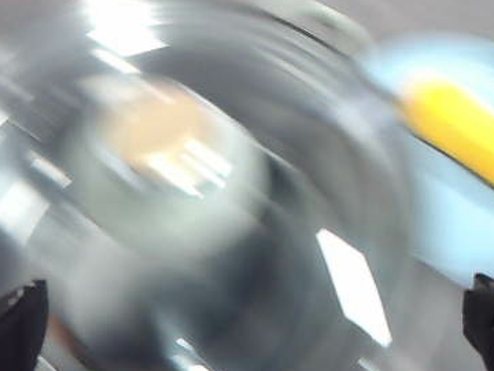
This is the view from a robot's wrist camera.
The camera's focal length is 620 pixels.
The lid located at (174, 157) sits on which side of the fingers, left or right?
Left.
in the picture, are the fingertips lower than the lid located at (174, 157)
Yes.
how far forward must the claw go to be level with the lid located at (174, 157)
9.6 cm.
